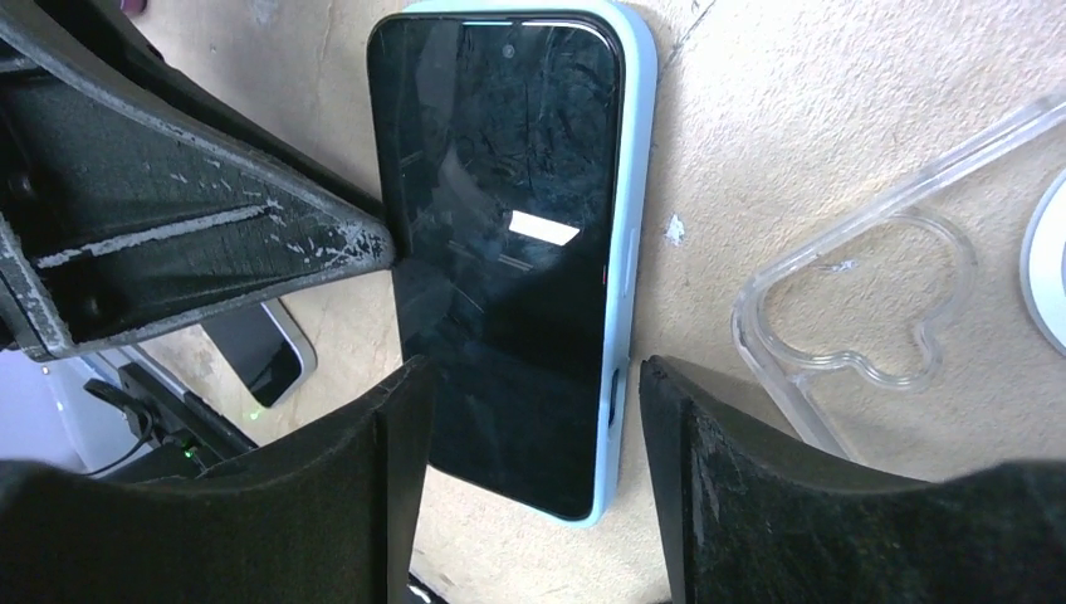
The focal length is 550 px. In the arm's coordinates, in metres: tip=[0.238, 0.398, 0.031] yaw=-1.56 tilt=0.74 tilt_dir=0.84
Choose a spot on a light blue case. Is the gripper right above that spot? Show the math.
Light blue case: pixel (641, 43)
Spot straight below the gripper: (544, 361)
Gap right in the image ≈ 0.021 m
Gap up in the image ≈ 0.080 m
Image right, in the arm's axes = (cos(yaw), sin(yaw)) = (cos(-1.56), sin(-1.56)) = (0.011, -1.000)
Image up, in the arm's axes = (-sin(yaw), cos(yaw)) = (1.000, 0.011)
Move = gap right * image right + gap up * image up = 0.021 * (0.011, -1.000) + 0.080 * (1.000, 0.011) = (0.080, -0.020) m
Target = tip + move = (0.238, 0.398) + (0.080, -0.020) = (0.318, 0.378) m
Distance to move = sqrt(0.080^2 + (-0.020)^2) = 0.082 m
Lined up (within 0.02 m)? 0.082 >= 0.02, so no
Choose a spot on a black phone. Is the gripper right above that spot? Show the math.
Black phone: pixel (494, 84)
Spot straight below the gripper: (544, 361)
Gap right in the image ≈ -0.012 m
Gap up in the image ≈ 0.071 m
Image right, in the arm's axes = (cos(yaw), sin(yaw)) = (cos(-1.56), sin(-1.56)) = (0.011, -1.000)
Image up, in the arm's axes = (-sin(yaw), cos(yaw)) = (1.000, 0.011)
Move = gap right * image right + gap up * image up = -0.012 * (0.011, -1.000) + 0.071 * (1.000, 0.011) = (0.071, 0.013) m
Target = tip + move = (0.238, 0.398) + (0.071, 0.013) = (0.309, 0.411) m
Distance to move = sqrt(0.071^2 + 0.013^2) = 0.072 m
Lined up (within 0.02 m)? 0.072 >= 0.02, so no
